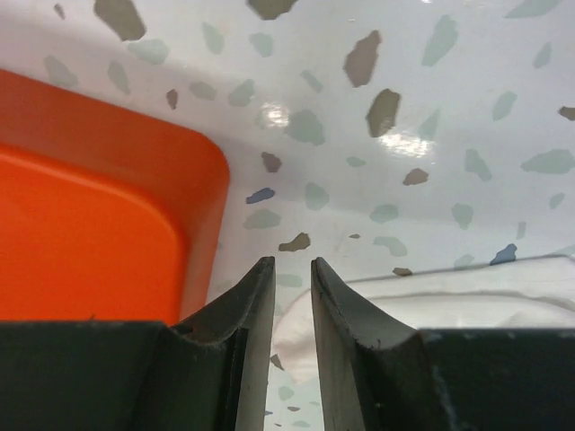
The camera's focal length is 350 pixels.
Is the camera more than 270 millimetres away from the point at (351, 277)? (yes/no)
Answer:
No.
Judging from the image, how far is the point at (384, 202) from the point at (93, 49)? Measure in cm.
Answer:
14.5 centimetres.
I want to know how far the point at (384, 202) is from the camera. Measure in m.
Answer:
0.171 metres.
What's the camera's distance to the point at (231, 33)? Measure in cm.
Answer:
13.7 centimetres.
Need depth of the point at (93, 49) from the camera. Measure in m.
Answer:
0.147 metres.
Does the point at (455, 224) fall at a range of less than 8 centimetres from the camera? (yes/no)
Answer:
No.
